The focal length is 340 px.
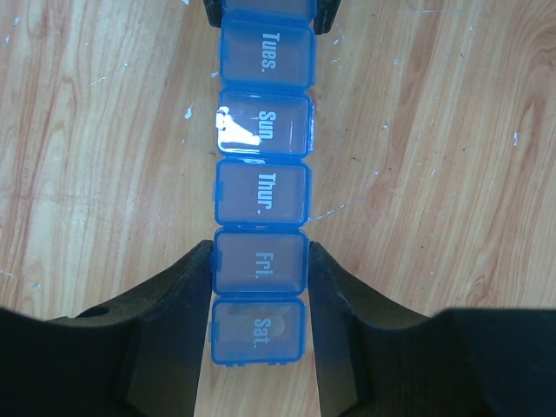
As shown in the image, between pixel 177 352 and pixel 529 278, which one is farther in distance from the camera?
pixel 529 278

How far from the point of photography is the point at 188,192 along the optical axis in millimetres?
194

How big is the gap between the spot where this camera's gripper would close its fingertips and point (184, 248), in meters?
0.07

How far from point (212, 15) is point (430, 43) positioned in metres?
0.14

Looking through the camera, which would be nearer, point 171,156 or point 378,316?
point 378,316

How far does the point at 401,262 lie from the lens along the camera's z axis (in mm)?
226

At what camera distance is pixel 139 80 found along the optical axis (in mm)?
181

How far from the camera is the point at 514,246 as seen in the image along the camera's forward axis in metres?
0.24

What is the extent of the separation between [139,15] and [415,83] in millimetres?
165

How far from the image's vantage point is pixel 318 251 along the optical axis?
12.8 centimetres

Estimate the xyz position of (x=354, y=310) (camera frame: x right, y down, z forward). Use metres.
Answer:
(0.017, 0.023, 0.075)

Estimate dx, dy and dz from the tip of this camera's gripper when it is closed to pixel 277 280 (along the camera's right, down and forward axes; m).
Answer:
(0.007, 0.010, -0.011)

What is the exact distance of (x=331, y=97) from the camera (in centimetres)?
20.2

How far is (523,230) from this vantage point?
0.790 ft

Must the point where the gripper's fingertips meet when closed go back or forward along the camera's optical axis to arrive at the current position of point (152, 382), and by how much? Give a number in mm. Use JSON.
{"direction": "back", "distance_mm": 77}

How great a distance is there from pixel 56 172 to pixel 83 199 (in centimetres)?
2.0

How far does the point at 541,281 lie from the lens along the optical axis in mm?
250

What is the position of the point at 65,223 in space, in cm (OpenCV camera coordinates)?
(-11.5, 1.0, 18.3)

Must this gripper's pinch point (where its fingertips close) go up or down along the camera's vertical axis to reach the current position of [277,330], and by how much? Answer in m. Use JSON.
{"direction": "down", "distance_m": 0.031}

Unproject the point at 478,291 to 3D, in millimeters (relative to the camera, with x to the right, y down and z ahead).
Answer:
(146, 61, 240)

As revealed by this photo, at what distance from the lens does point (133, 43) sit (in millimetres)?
178

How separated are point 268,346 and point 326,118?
132 mm

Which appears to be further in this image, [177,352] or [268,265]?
[268,265]

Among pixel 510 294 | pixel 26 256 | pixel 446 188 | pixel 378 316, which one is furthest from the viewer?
pixel 510 294

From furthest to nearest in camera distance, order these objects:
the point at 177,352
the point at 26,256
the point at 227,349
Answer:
the point at 26,256 > the point at 227,349 > the point at 177,352

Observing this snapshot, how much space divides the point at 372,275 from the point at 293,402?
0.10m

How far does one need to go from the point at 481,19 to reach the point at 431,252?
0.504 ft
